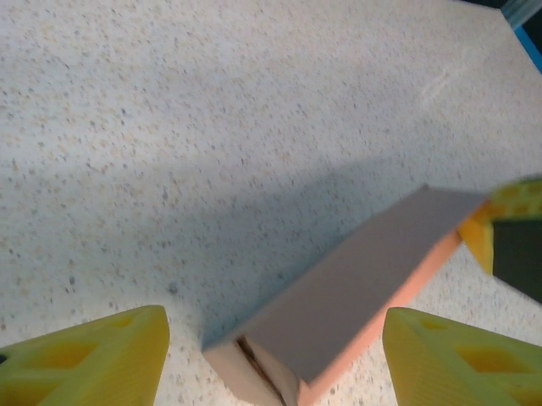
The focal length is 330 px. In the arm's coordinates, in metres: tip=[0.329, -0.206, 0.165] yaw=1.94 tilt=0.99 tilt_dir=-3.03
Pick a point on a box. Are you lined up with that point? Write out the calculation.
Box: at (284, 355)
Where the gripper would land if it went straight down: (194, 349)
Error right in the picture ≈ 0.015 m
Error up in the picture ≈ -0.007 m
Picture right, in the arm's axes = (cos(yaw), sin(yaw)) = (cos(1.94), sin(1.94)) = (-0.361, 0.933)
Picture up, in the arm's axes = (-sin(yaw), cos(yaw)) = (-0.933, -0.361)
Move = error right × picture right + error up × picture up = 0.015 × (-0.361, 0.933) + (-0.007) × (-0.933, -0.361) = (0.001, 0.017) m
New position = tip + move = (0.329, -0.206) + (0.001, 0.017) = (0.330, -0.189) m
Distance to move = √(0.001² + 0.017²) = 0.017 m
Lined up (within 0.02 m)? 0.017 < 0.02, so yes
